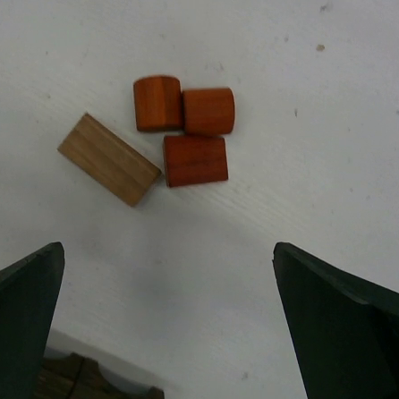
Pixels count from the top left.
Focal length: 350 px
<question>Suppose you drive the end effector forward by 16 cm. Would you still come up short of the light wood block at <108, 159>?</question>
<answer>no</answer>
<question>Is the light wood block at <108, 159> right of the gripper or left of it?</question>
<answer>left</answer>
